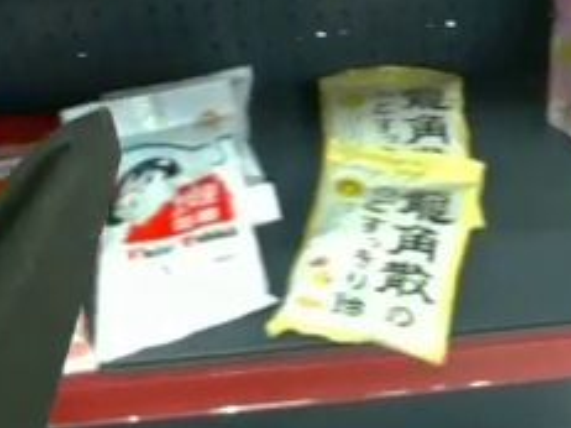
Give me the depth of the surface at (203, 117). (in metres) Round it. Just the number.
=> 0.70
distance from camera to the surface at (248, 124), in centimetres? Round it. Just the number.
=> 76
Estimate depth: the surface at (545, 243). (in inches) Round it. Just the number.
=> 26
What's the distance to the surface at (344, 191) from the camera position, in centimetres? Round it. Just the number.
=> 68
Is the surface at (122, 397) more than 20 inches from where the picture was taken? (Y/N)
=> Y.
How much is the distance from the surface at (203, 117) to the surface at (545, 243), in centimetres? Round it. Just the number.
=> 31
